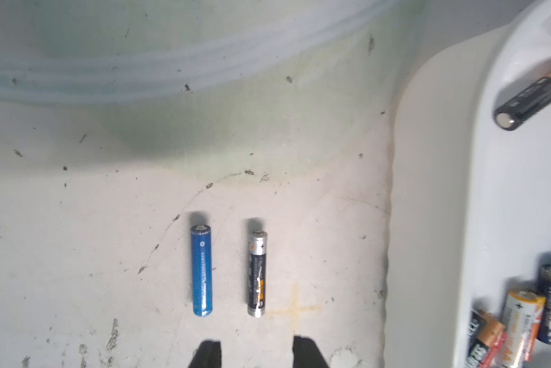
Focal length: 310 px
* **the blue battery seen at (202, 271) left-right relation to gripper:** left
* **the blue battery seen at (202, 271) observed depth:** 157 millimeters
